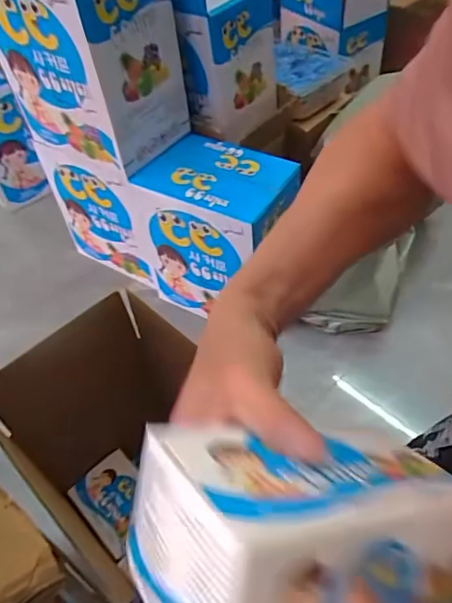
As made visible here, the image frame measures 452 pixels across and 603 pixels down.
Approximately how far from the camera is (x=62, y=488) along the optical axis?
2.683 feet

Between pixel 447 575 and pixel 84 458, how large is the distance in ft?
2.329

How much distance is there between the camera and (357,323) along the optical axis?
3.733ft

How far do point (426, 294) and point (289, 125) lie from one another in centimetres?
56.3

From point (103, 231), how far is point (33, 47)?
451 mm

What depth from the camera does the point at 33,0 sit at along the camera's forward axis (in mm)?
843

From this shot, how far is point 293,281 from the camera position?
33.9 cm

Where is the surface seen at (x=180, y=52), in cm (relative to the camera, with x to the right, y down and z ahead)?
(-9.1, -51.3, 100.1)

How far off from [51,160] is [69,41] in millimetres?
380

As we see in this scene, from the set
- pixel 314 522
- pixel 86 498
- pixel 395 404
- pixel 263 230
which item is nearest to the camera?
pixel 314 522

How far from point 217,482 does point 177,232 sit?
0.888 metres

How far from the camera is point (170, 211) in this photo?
3.332 ft

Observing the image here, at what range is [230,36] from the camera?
1.010 m

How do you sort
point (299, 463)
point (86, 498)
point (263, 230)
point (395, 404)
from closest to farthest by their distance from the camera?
point (299, 463), point (86, 498), point (263, 230), point (395, 404)

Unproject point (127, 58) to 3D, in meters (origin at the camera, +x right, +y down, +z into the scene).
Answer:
(-0.180, -0.449, 0.904)

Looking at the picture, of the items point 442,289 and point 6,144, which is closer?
point 442,289

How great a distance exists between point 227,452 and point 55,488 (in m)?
0.663

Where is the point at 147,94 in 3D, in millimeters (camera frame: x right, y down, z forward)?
(-154, -413, 976)

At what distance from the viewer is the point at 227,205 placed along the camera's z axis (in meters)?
0.951

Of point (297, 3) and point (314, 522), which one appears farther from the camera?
point (297, 3)

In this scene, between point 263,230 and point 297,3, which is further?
point 297,3

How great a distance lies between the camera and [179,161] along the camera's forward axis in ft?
3.409

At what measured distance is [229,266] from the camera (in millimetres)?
1045
